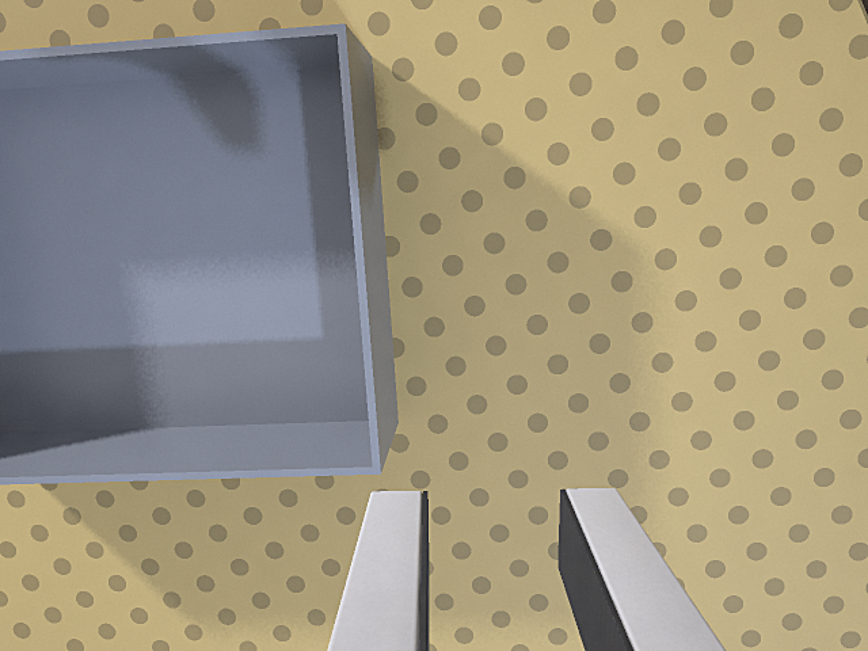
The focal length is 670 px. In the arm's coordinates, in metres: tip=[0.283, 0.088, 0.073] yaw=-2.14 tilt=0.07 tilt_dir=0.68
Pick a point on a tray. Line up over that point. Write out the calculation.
Tray: at (193, 261)
Spot straight below the gripper: (487, 373)
Gap right in the image: about -0.091 m
Gap up in the image: about 0.036 m
Image right, in the arm's axes = (cos(yaw), sin(yaw)) = (cos(-2.14), sin(-2.14)) = (-0.539, -0.842)
Image up, in the arm's axes = (-sin(yaw), cos(yaw)) = (0.842, -0.539)
Move = gap right * image right + gap up * image up = -0.091 * (-0.539, -0.842) + 0.036 * (0.842, -0.539) = (0.079, 0.057) m
Goal = tip + move = (0.283, 0.088) + (0.079, 0.057) = (0.362, 0.145) m
Distance to move = sqrt(0.079^2 + 0.057^2) = 0.097 m
Lined up already (within 0.02 m)? 0.097 >= 0.02, so no
